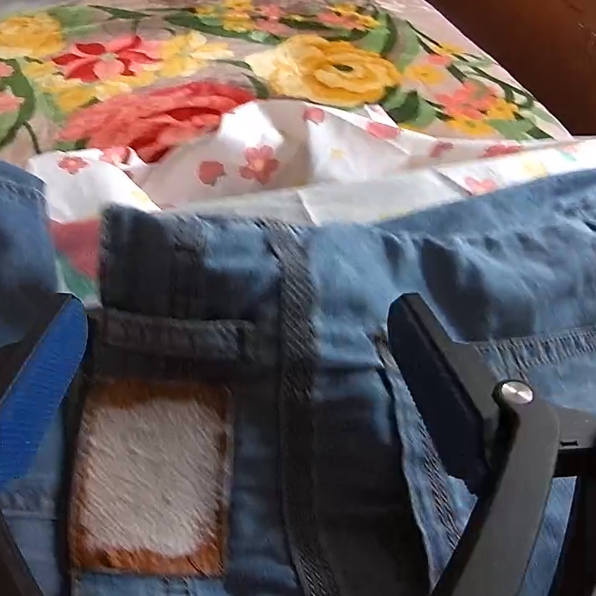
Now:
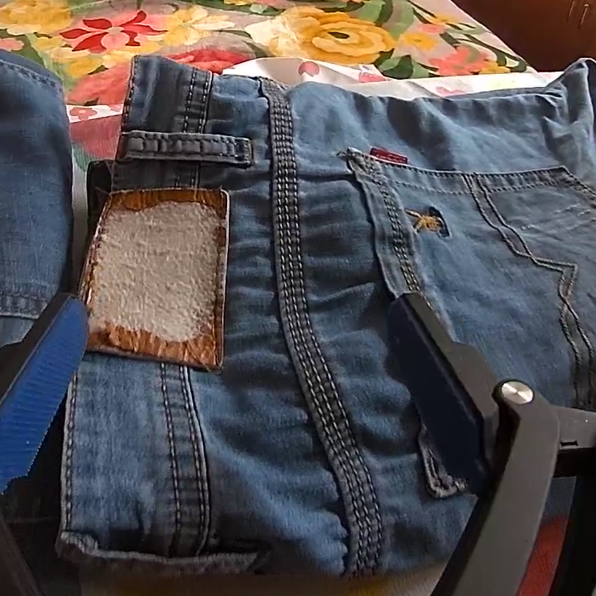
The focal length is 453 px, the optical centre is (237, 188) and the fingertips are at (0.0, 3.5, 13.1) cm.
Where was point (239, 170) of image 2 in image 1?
[242, 365]
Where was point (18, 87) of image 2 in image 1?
out of view
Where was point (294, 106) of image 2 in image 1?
[313, 264]
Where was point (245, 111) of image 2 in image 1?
[248, 283]
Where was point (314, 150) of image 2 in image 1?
[339, 325]
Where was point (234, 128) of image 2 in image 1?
[234, 307]
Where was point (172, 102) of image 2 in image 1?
[154, 272]
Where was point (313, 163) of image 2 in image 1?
[335, 350]
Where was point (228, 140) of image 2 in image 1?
[226, 329]
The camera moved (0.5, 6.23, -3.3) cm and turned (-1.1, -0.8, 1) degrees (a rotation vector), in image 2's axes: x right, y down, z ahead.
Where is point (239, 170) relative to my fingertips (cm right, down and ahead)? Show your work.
In image 1: (242, 365)
Lens distortion: small
Without the rotation = (242, 365) rotated by (1.1, 0.8, -1) degrees = (251, 355)
Parallax in y = 355 - 170 = 185 px
Pixels from centre = 355 - 188 = 167 px
Depth = (focal length * move down - pixels from centre * move ahead) / parallax = (453 * 6.23 - 167 * (-3.3)) / 185 = (2822.19 - (-551.1)) / 185 = 3373.29 / 185 = 18.2 cm
Right of the camera = (x - centre x) * depth / focal length = (239 - 237) * 18.2 / 453 = 0.1 cm
Down from the camera = (y - centre y) * depth / focal length = (170 - 188) * 18.2 / 453 = -0.7 cm
From the fingertips = (right, down, depth) - fingertips = (0.1, -0.7, 18.2) - (0.0, 3.5, 13.1) = (0.1, -4.2, 5.1) cm
Would the fingertips close on that exact spot? no
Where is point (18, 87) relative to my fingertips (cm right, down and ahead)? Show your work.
In image 1: out of view, so can't triangulate
Estimated depth ~ 21.0 cm
Right of the camera ~ -11.3 cm
Down from the camera ~ -5.2 cm
From the fingertips = (right, down, depth) - fingertips = (-11.3, -5.2, 21.0) - (0.0, 3.5, 13.1) = (-11.3, -8.7, 7.9) cm
Would the fingertips close on that exact spot? no
